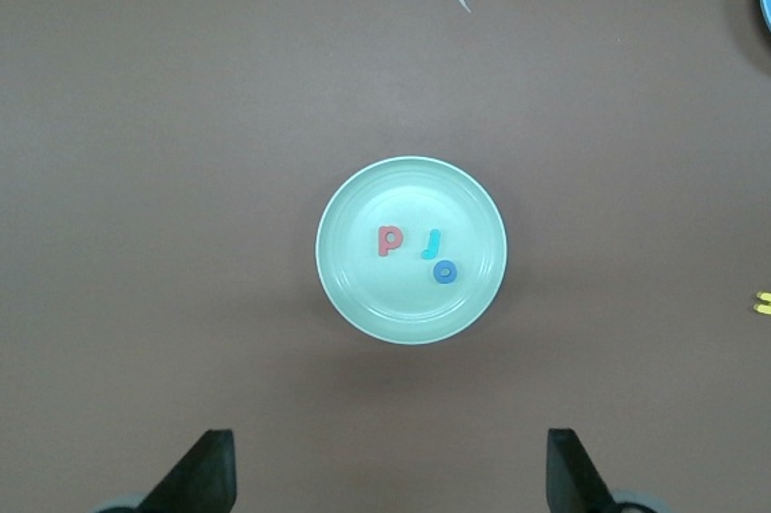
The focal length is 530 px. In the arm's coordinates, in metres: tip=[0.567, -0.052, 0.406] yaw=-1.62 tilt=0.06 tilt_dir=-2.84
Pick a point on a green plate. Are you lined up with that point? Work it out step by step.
Green plate: pixel (411, 242)
Where the gripper would land: (408, 243)
Offset right in the image ≈ 0.004 m
Offset up in the image ≈ 0.001 m
Image right, in the arm's axes = (cos(yaw), sin(yaw)) = (cos(-1.62), sin(-1.62)) = (-0.049, -0.999)
Image up, in the arm's axes = (-sin(yaw), cos(yaw)) = (0.999, -0.049)
Move = offset right · image right + offset up · image up = 0.004 · (-0.049, -0.999) + 0.001 · (0.999, -0.049) = (0.001, -0.004) m
New position = tip + move = (0.567, -0.052) + (0.001, -0.004) = (0.568, -0.056) m
Length of the move = √(0.001² + (-0.004)²) = 0.004 m
Lined up (within 0.02 m)? 0.004 < 0.02, so yes
